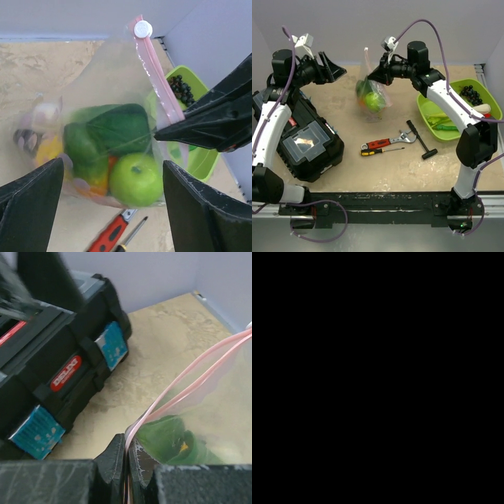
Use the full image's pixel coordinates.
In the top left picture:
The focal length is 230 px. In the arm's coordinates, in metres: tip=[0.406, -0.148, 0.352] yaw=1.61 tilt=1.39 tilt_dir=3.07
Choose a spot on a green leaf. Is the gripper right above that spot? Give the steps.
Green leaf: at (116, 128)
Where the gripper would land: (19, 222)
Gap right in the image ≈ 0.049 m
Gap up in the image ≈ 0.081 m
Image right, in the arm's axes = (cos(yaw), sin(yaw)) = (cos(1.61), sin(1.61)) = (-0.039, 0.999)
Image up, in the arm's axes = (-sin(yaw), cos(yaw)) = (-0.999, -0.039)
Move = gap right * image right + gap up * image up = 0.049 * (-0.039, 0.999) + 0.081 * (-0.999, -0.039) = (-0.083, 0.046) m
Target = tip + move = (0.406, -0.148) + (-0.083, 0.046) = (0.323, -0.102) m
Length of the move = sqrt((-0.083)^2 + 0.046^2) = 0.095 m
Lined up (within 0.02 m)? 0.095 >= 0.02, so no
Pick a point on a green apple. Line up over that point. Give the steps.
Green apple: at (137, 178)
Where the gripper would land: (19, 222)
Gap right in the image ≈ 0.091 m
Gap up in the image ≈ 0.032 m
Image right, in the arm's axes = (cos(yaw), sin(yaw)) = (cos(1.61), sin(1.61)) = (-0.039, 0.999)
Image up, in the arm's axes = (-sin(yaw), cos(yaw)) = (-0.999, -0.039)
Move = gap right * image right + gap up * image up = 0.091 * (-0.039, 0.999) + 0.032 * (-0.999, -0.039) = (-0.036, 0.090) m
Target = tip + move = (0.406, -0.148) + (-0.036, 0.090) = (0.370, -0.058) m
Length of the move = sqrt((-0.036)^2 + 0.090^2) = 0.097 m
Lined up before the move (within 0.02 m)? 0.097 >= 0.02, so no
